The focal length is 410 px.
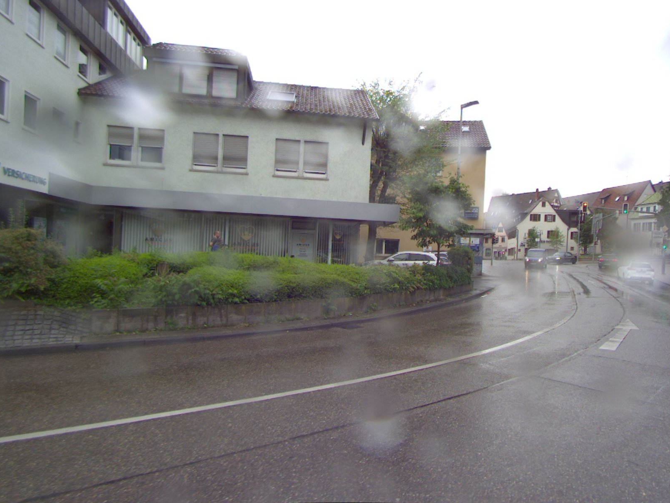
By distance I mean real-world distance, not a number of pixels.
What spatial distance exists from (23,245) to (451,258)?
14.5 metres

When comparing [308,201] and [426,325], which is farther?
[308,201]

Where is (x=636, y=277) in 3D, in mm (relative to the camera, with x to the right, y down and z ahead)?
(20797, 1704, 27639)

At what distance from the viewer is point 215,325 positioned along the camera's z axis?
8.56m

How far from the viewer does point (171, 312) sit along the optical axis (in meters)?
8.11

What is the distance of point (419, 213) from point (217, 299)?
752 centimetres

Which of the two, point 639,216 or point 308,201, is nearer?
point 308,201

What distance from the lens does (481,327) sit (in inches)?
351

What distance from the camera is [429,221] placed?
1417 centimetres

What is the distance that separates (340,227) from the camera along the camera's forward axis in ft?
60.6

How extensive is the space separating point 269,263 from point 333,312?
2.11 metres

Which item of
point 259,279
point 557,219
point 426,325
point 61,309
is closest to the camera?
point 61,309

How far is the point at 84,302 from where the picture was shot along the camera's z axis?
7832 millimetres

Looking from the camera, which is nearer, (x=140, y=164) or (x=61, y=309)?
(x=61, y=309)

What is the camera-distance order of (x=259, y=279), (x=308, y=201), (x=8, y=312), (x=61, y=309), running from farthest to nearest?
(x=308, y=201)
(x=259, y=279)
(x=61, y=309)
(x=8, y=312)

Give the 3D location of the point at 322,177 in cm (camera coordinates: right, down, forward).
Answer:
(-50, -293, 1714)

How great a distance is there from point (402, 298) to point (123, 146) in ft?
51.7

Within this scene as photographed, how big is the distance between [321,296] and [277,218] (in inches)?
312

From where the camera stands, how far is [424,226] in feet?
44.6

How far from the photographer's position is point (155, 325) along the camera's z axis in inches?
312

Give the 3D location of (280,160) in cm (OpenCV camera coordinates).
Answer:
(-221, -359, 1707)

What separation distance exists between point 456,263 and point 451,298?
337cm

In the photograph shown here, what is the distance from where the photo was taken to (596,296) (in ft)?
51.9
